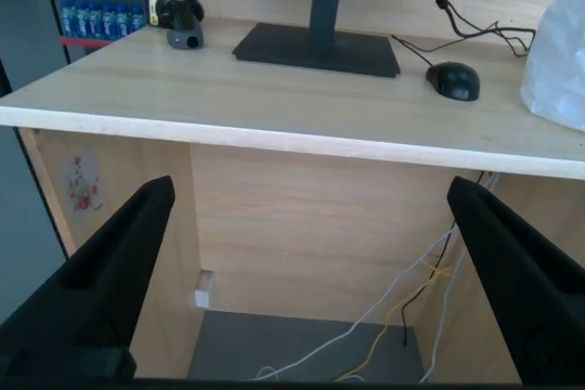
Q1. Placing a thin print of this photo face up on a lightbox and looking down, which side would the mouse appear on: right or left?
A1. right

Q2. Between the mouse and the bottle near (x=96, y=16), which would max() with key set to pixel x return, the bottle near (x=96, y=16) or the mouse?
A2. the mouse

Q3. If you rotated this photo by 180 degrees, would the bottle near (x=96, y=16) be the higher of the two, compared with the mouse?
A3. no

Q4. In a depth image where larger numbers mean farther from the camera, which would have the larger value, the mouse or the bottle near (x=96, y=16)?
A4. the bottle

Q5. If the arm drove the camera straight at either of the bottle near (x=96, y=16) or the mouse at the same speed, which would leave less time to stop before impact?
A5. the mouse

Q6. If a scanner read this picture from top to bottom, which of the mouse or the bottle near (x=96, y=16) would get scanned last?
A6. the mouse

